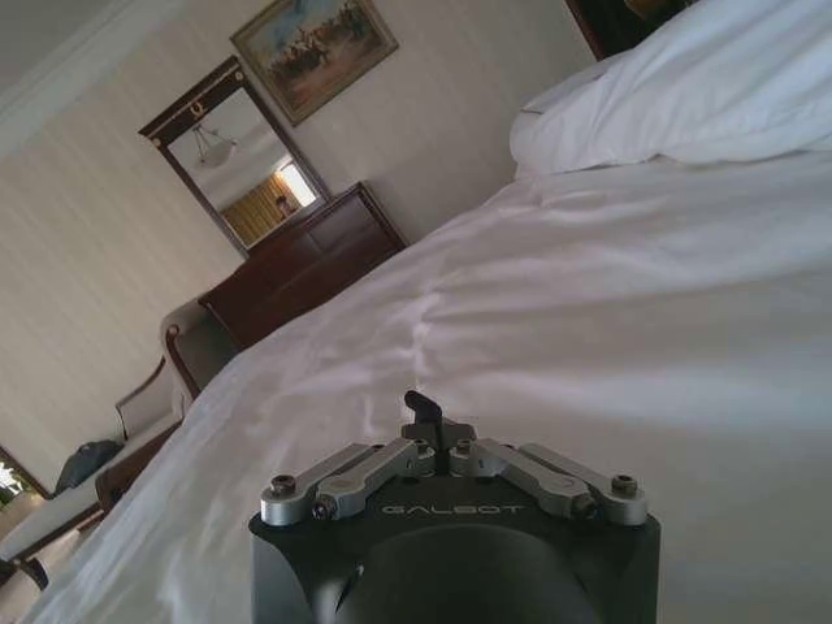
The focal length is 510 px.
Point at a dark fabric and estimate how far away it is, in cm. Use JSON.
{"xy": [91, 455], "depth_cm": 317.3}
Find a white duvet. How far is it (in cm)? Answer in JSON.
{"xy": [625, 317], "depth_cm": 36.8}
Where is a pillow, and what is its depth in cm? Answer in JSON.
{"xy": [729, 83], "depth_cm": 46.8}
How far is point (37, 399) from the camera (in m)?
3.540
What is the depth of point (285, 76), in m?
3.023
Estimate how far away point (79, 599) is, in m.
0.580
